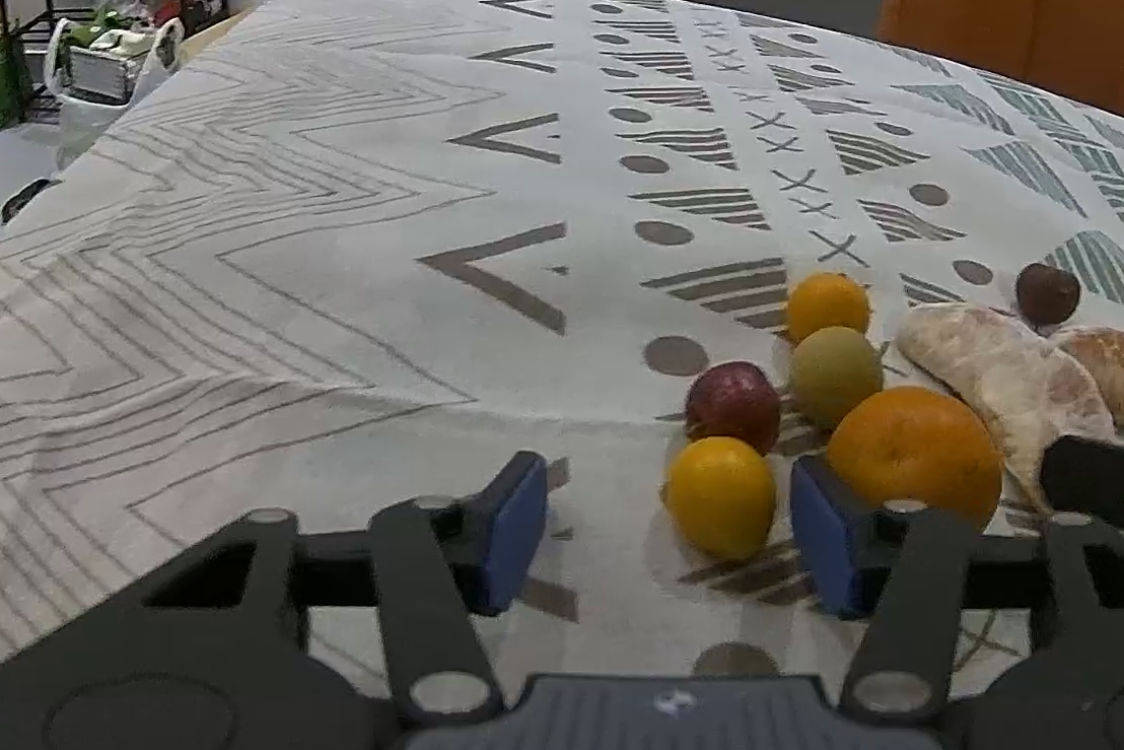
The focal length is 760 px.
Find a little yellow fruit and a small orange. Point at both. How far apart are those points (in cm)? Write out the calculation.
Little yellow fruit: at (722, 487), depth ≈ 15.5 cm
Small orange: at (824, 299), depth ≈ 21.7 cm
Gap across the image ≈ 5.1 cm
Depth gap = 21.7 - 15.5 = 6.2 cm
Straight-line distance = √(gap across the image² + depth gap²) = √(5.1² + 6.2²) = 8.0 cm
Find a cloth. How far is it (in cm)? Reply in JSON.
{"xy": [424, 226], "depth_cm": 22.7}
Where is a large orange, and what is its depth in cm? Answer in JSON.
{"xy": [909, 441], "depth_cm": 15.9}
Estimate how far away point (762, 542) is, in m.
0.163
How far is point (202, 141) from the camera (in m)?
0.244
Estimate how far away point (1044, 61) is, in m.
0.775
